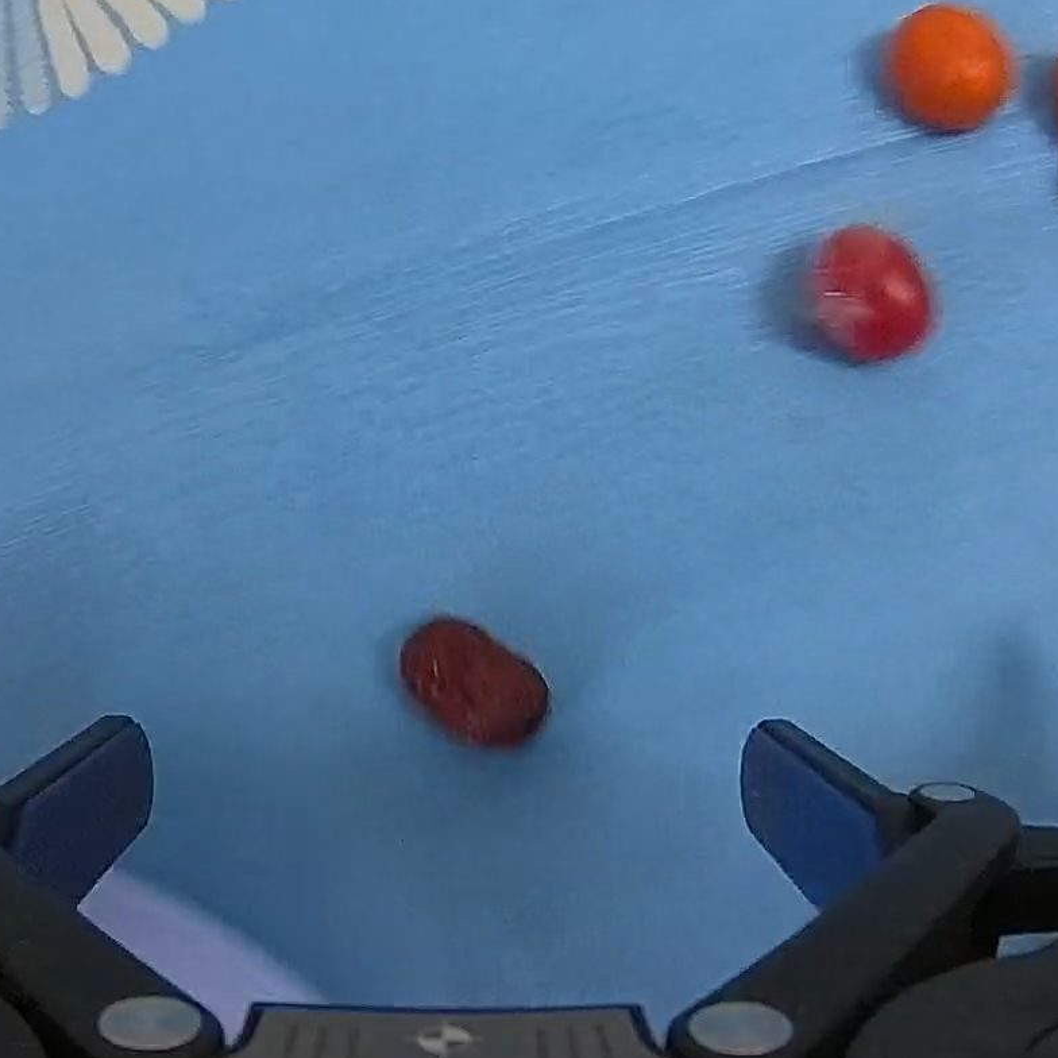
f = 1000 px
(1) Measure the width of the wrinkled dark red date seen at (462, 674) from the image. Report lengths in cm. Round it.
Solution: 2
(2) The red fruit seen at (867, 278) is how far from the orange seen at (949, 65) in cm? Round it.
Solution: 8
